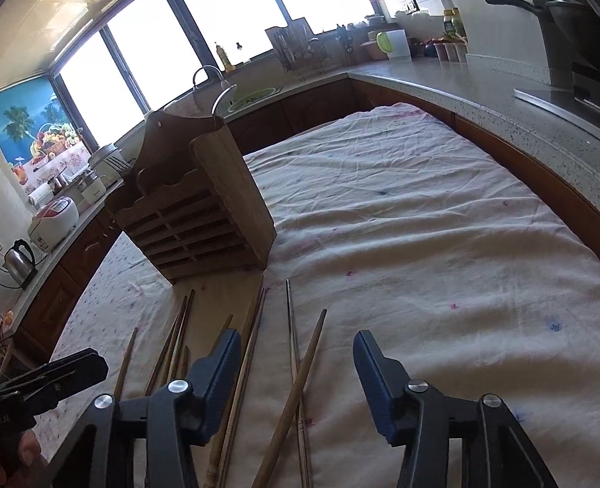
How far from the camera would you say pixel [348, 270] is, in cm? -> It's about 21.7 centimeters away.
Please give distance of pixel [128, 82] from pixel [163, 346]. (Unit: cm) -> About 235.5 centimeters, straight-line.
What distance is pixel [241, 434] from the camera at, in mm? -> Roughly 139 millimeters.
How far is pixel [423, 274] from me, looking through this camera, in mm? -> Pixel [423, 274] sits about 184 millimeters away.
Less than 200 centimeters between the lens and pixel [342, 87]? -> Yes
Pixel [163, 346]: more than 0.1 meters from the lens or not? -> Yes
